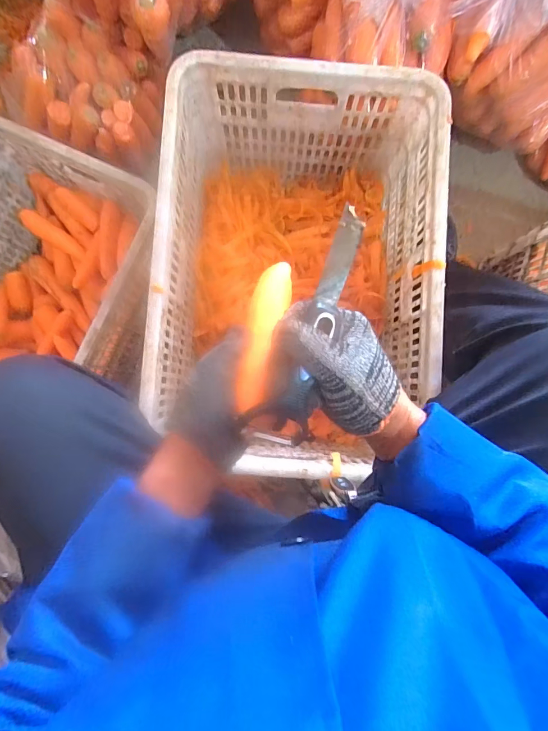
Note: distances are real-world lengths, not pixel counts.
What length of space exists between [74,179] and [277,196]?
15.42 inches

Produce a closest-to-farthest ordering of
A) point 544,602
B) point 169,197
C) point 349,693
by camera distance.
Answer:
point 349,693, point 544,602, point 169,197

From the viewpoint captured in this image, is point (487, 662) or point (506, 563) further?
point (506, 563)

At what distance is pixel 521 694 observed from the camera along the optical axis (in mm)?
152

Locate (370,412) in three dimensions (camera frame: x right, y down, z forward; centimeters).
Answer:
(7.6, 3.7, 28.9)

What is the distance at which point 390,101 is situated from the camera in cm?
60.7

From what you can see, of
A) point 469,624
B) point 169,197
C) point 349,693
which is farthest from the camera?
point 169,197

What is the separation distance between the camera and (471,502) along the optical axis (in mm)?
284

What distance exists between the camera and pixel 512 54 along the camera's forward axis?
2.038 ft

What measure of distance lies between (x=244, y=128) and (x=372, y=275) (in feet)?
1.195

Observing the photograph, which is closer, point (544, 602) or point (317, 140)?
point (544, 602)

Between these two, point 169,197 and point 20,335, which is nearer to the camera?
point 169,197

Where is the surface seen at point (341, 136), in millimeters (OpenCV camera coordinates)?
(126, -426, 689)

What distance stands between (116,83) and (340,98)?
1.364 ft

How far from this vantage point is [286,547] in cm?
26.8

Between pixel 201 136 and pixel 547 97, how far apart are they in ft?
2.177

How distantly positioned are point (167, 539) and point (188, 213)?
556 millimetres

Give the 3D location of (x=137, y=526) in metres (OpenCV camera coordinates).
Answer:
(-0.110, 0.130, 0.297)

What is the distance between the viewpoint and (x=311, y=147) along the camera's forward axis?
722 millimetres

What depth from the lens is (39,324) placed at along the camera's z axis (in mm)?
745

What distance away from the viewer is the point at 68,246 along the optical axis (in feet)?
2.386

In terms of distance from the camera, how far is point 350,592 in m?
0.199

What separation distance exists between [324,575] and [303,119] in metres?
0.710
